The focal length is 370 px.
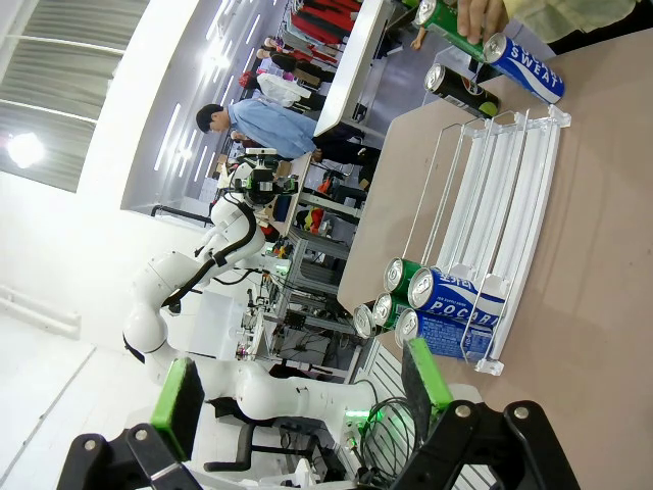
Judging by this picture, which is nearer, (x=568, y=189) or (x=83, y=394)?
(x=568, y=189)

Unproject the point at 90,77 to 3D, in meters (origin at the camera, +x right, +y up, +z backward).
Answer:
(-2.768, 2.156, -3.518)

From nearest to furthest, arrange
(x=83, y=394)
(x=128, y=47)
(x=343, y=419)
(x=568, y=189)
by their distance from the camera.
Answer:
(x=568, y=189) < (x=343, y=419) < (x=83, y=394) < (x=128, y=47)

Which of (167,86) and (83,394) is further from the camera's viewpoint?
(167,86)

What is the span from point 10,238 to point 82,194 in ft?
3.971

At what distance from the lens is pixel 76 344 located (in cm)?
379.0

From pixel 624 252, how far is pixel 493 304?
0.226 m

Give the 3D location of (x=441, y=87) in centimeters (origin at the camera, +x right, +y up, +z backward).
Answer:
(24.9, 34.6, -68.2)

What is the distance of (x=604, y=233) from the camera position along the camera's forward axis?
400mm

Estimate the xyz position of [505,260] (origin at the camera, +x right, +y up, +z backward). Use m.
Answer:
(0.326, -0.008, -0.599)

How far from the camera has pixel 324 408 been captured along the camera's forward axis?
107.1cm

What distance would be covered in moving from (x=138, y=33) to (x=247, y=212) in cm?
400.8

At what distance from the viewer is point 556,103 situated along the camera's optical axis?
54.9cm

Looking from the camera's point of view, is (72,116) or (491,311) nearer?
(491,311)

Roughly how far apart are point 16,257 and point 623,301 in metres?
5.239

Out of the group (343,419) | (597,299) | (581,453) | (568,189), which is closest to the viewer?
(581,453)

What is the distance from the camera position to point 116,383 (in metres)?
3.467

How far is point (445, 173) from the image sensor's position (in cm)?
88.7

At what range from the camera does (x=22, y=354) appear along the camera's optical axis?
3.127m

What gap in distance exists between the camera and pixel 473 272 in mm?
662

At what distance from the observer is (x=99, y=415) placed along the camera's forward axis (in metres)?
2.877

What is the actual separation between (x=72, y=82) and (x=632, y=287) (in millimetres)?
5092

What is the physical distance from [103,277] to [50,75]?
2686 millimetres
